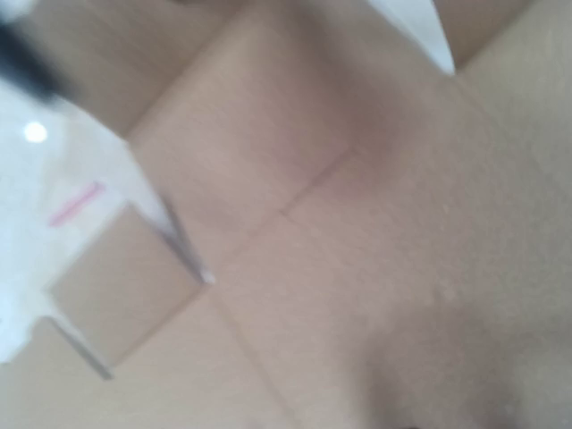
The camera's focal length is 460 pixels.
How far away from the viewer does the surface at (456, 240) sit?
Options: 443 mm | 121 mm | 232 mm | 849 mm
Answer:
121 mm
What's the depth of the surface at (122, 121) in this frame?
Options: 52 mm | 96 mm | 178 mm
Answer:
178 mm
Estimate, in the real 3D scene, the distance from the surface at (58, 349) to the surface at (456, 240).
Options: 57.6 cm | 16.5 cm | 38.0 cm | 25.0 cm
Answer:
16.5 cm
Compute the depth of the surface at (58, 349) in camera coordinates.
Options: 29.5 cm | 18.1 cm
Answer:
18.1 cm
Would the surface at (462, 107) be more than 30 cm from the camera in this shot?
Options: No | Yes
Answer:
No
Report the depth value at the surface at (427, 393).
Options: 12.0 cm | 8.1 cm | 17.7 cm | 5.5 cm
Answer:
12.0 cm
